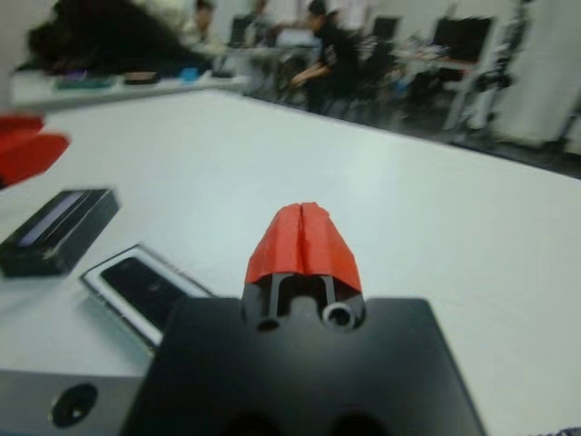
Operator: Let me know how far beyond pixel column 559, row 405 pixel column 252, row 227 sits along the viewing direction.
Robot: Roughly 13.7 centimeters.
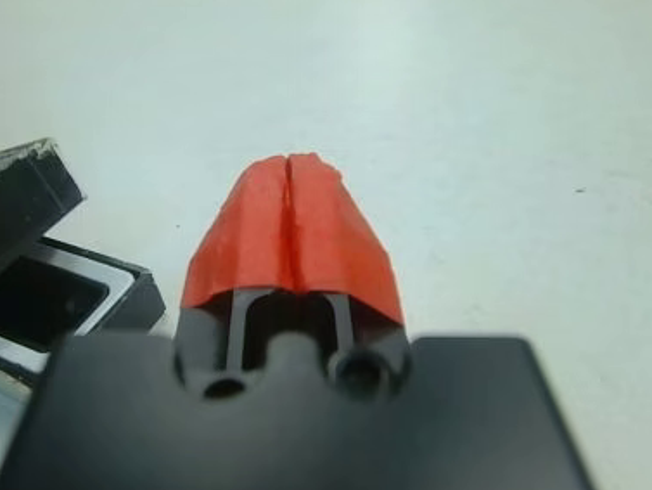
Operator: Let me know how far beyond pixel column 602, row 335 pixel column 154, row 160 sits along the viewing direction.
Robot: Roughly 10.1 centimeters.
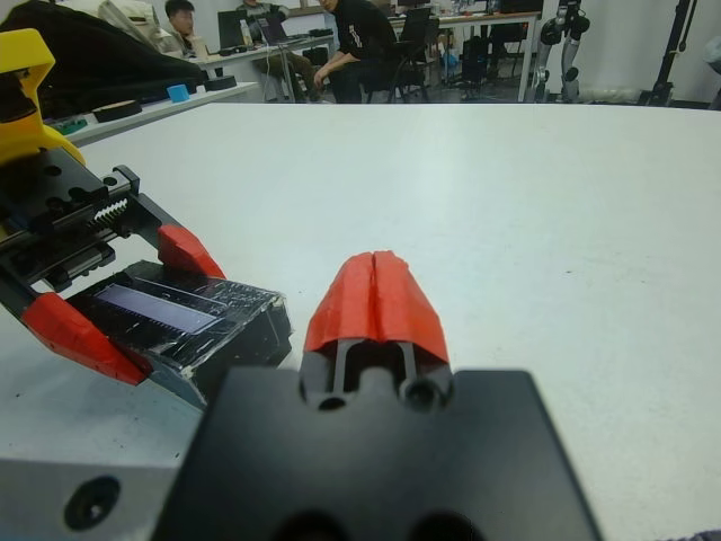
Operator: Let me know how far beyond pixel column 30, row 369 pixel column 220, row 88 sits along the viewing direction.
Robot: Roughly 88.7 centimeters.
